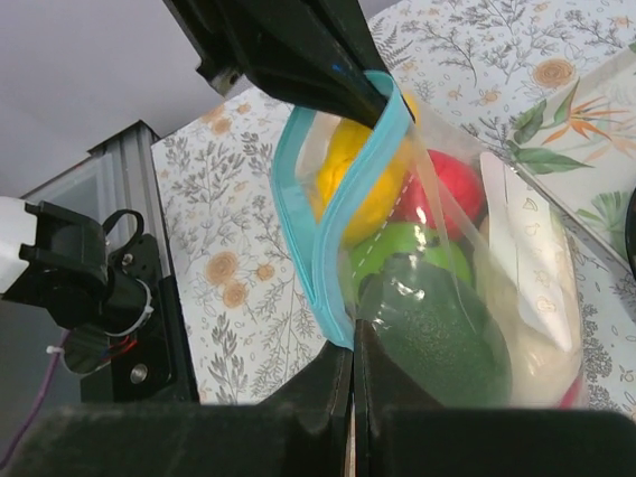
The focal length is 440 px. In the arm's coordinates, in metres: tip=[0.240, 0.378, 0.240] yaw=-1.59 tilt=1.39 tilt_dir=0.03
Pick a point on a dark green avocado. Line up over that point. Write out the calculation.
Dark green avocado: at (441, 336)
Spot straight below the gripper: (354, 330)
Error right in the image ≈ 0.025 m
Error up in the image ≈ 0.007 m
Image right, in the arm's axes = (cos(yaw), sin(yaw)) = (cos(-1.59), sin(-1.59)) = (-0.019, -1.000)
Image up, in the arm's axes = (-sin(yaw), cos(yaw)) = (1.000, -0.019)
Move = error right × image right + error up × image up = 0.025 × (-0.019, -1.000) + 0.007 × (1.000, -0.019) = (0.007, -0.025) m
New position = tip + move = (0.240, 0.378) + (0.007, -0.025) = (0.247, 0.353) m
Distance to move = √(0.007² + (-0.025)²) = 0.026 m
Lined up already (within 0.02 m)? 0.026 ≥ 0.02, so no
